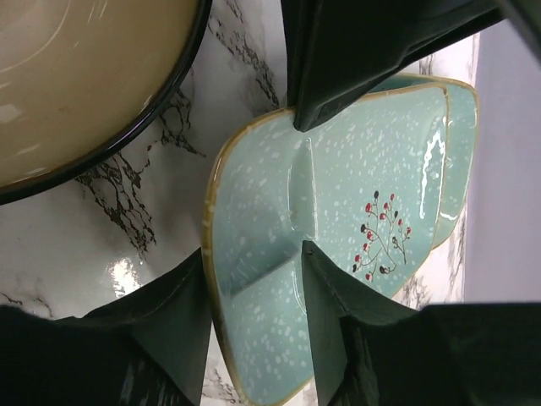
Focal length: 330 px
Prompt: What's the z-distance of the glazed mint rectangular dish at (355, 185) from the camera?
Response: ~0.196 m

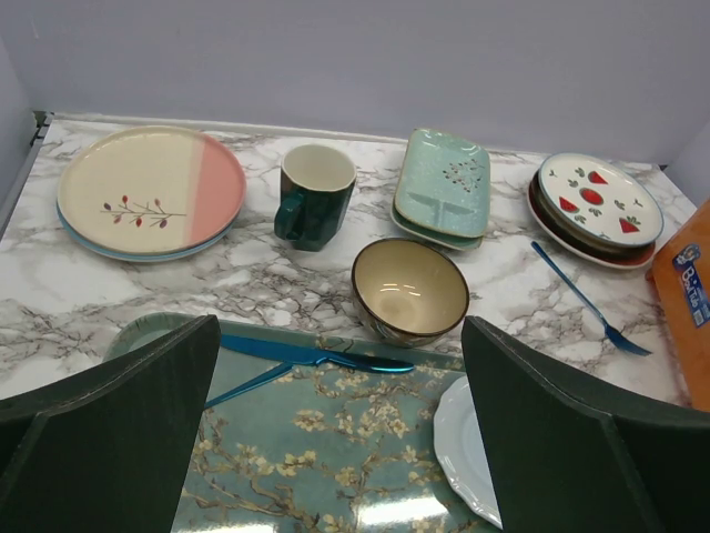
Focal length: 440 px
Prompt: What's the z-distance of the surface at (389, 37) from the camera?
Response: ~0.625 m

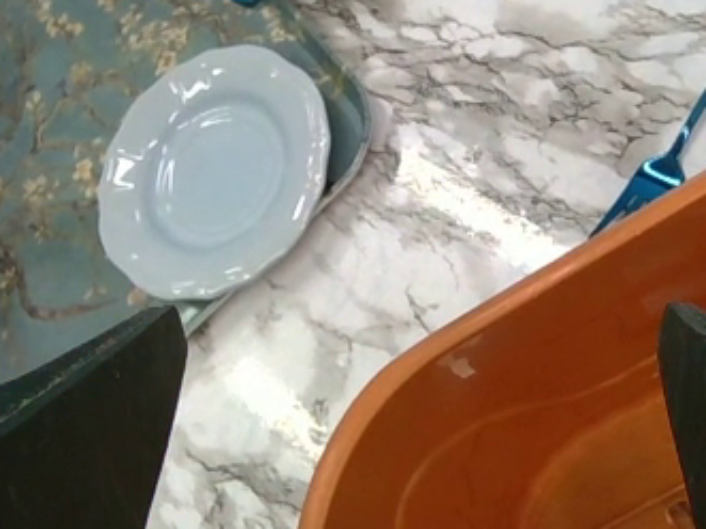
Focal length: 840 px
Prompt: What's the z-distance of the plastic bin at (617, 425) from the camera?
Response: ~0.335 m

